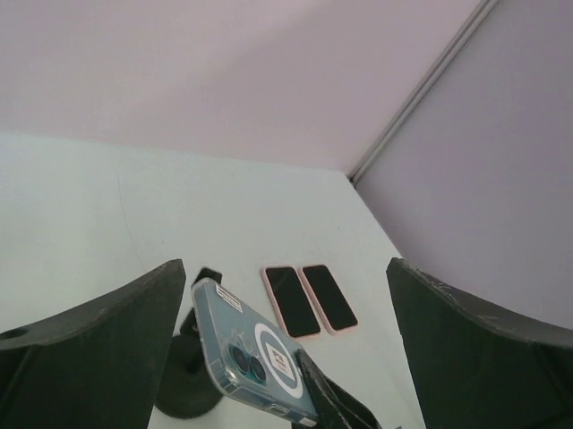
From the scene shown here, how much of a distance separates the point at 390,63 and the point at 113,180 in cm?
68.7

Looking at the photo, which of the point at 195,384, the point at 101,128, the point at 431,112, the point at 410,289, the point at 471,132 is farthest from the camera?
the point at 431,112

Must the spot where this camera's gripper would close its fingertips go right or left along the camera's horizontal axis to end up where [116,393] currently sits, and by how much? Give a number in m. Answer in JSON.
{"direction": "left", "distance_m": 0.044}

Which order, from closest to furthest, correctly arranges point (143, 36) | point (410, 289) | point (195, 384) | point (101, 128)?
point (410, 289) → point (195, 384) → point (143, 36) → point (101, 128)

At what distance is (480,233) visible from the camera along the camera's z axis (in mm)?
859

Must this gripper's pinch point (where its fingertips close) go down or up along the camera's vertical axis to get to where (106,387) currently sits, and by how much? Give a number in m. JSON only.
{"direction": "down", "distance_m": 0.025}

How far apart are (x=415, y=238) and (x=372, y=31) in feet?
1.81

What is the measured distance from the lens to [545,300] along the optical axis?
753 mm

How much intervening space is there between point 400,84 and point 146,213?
2.348 ft

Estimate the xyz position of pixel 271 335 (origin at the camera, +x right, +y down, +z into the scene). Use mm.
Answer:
(-14, 89, 264)

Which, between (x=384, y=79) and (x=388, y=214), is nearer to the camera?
(x=384, y=79)

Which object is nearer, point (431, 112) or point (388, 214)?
point (431, 112)

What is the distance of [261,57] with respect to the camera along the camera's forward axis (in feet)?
2.30

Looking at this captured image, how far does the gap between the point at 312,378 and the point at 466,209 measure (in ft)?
2.54

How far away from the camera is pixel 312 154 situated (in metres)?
0.99

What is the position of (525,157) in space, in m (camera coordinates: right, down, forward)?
(0.532, -0.135, 0.779)

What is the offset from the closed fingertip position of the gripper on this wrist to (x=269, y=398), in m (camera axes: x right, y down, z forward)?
(-0.010, 0.082, 0.042)

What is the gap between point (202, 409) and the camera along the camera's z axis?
44.8 centimetres

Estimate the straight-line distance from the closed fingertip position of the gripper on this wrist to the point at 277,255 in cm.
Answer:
57.0

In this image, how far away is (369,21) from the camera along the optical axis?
73.8 centimetres

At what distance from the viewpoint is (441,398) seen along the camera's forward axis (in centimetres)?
9.6

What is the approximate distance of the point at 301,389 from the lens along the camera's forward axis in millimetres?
245

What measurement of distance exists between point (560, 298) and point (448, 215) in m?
0.30

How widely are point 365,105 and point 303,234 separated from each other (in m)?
0.40

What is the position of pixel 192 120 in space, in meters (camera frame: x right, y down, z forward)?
(-0.209, -0.208, 0.746)

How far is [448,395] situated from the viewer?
92 millimetres

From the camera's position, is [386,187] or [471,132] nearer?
[471,132]
